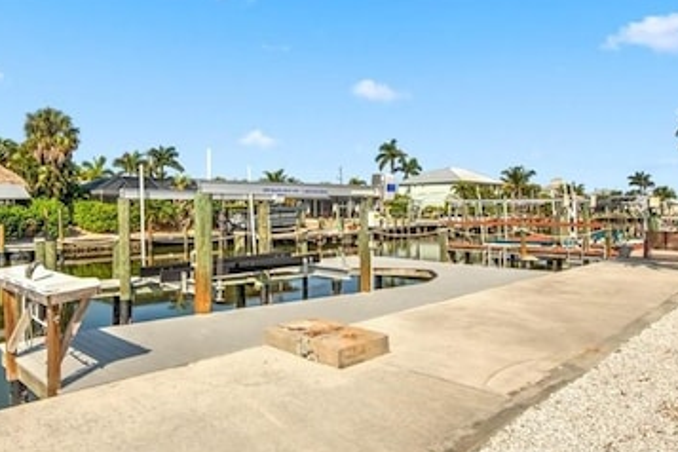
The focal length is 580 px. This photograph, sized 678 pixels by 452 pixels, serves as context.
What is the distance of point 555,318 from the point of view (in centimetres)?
1021

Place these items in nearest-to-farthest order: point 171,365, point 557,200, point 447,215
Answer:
point 171,365 < point 557,200 < point 447,215

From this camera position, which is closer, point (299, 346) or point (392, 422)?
point (392, 422)

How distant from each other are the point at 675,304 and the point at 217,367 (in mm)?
9385

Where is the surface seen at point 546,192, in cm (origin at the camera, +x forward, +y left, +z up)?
(5227, -1762, 291)

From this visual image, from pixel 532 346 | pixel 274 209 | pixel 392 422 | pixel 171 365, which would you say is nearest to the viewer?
pixel 392 422

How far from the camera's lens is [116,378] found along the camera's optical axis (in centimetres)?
629

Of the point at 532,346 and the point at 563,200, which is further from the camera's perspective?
the point at 563,200

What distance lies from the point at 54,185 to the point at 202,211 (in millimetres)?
29020

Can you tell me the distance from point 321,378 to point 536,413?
2.14 meters

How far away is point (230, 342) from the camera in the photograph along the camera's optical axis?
8062mm

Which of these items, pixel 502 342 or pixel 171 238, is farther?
pixel 171 238

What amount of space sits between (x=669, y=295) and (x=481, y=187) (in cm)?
4309

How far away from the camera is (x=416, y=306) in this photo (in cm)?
1124

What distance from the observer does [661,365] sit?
7.53 m

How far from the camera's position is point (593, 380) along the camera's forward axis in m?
6.78

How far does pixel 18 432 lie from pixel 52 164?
35.5m

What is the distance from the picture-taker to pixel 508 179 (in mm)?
68223

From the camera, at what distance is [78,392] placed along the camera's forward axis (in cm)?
575

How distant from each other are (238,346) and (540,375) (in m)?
3.77

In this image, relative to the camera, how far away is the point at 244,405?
549 cm

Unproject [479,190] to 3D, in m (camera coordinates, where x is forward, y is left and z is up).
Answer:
(50.22, -11.58, 2.98)

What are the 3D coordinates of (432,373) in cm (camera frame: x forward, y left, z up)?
(677, -102, -166)
